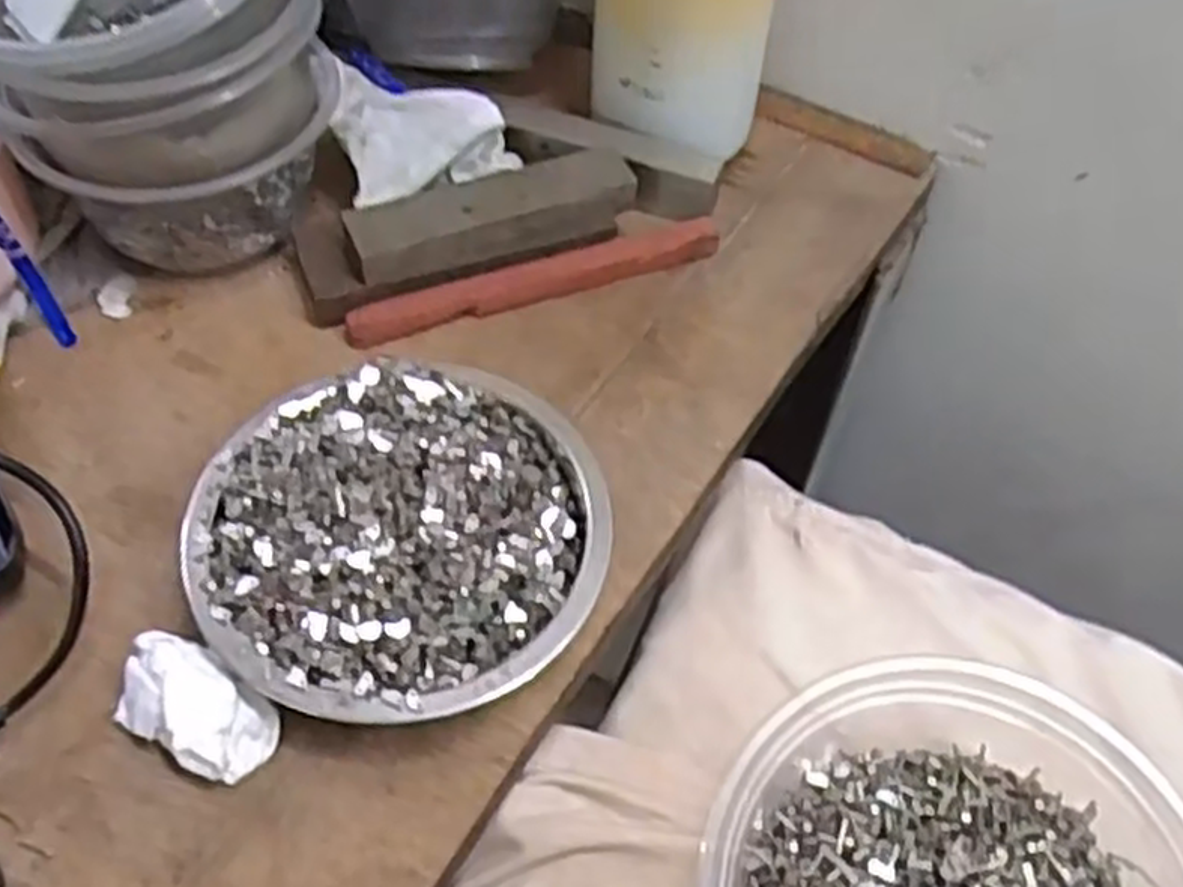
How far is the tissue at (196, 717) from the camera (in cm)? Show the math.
Edge pixels: (126, 659), (269, 759)
Real size ≈ 4.8 cm
Size in the image = √((269 − 126)² + (759 − 659)²) = 174 px
Focal length ≈ 1100 px
Depth = focal length × real size ÷ size in the image = 1100 × 4.8 ÷ 174 = 30.3 cm
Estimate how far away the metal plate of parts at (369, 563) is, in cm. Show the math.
Edge pixels: (180, 540), (611, 540)
Real size ≈ 13.0 cm
Size in the image = 611 − 180 = 431 px
Depth = focal length × real size ÷ size in the image = 1100 × 13.0 ÷ 431 = 33.2 cm
